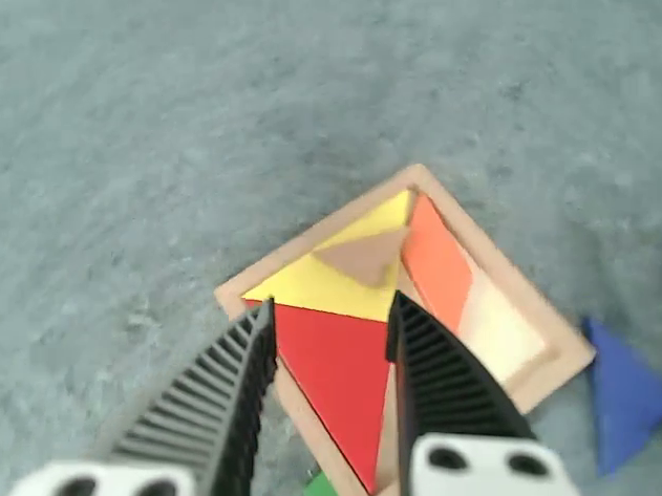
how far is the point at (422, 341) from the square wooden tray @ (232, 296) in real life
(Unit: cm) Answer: 13.4
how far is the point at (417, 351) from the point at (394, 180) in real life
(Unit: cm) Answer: 14.9
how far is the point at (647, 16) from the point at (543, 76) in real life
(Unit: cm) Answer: 7.7
